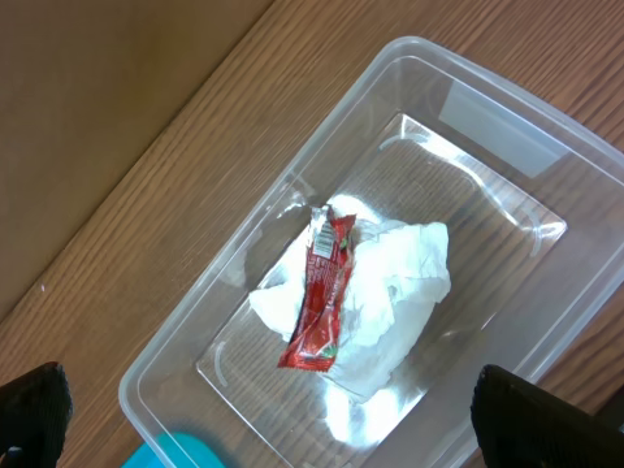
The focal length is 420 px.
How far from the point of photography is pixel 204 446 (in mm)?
358

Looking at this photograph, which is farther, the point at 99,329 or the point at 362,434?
the point at 99,329

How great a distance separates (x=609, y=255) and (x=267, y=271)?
231 mm

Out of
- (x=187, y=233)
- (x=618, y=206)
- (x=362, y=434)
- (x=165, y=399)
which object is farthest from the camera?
(x=187, y=233)

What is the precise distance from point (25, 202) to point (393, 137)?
12.37 inches

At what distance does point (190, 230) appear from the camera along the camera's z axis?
0.388m

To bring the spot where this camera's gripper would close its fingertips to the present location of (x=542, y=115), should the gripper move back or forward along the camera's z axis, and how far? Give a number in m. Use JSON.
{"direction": "forward", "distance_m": 0.161}

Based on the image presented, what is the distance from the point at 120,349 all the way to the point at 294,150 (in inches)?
9.86

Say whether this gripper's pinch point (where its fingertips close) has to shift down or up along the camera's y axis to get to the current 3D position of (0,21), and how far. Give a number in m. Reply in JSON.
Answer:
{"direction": "up", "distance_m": 0.156}

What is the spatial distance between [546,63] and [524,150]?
10.5cm

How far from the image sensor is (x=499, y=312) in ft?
1.103

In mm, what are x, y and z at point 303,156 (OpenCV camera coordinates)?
(-6, -50, 274)

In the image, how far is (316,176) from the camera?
31.4cm

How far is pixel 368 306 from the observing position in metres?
0.331

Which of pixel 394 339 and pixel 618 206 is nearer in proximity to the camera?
pixel 618 206

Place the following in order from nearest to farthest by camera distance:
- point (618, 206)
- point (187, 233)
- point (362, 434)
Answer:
1. point (618, 206)
2. point (362, 434)
3. point (187, 233)

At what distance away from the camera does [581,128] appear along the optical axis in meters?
0.252

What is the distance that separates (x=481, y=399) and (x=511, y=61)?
0.334m

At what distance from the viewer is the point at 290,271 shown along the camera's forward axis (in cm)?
35.6

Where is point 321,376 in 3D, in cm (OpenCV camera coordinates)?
(0.7, 11.5, 34.3)

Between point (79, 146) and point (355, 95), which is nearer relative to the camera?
point (355, 95)

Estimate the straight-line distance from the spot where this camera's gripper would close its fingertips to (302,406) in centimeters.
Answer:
28.1

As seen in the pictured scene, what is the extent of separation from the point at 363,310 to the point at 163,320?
0.613ft

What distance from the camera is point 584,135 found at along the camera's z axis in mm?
251

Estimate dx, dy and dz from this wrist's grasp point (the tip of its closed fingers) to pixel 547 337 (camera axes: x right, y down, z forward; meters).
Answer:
(0.138, 0.022, 0.149)

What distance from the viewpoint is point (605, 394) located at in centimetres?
32.0

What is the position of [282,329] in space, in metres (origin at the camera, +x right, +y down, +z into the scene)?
(-0.025, 0.078, 0.344)
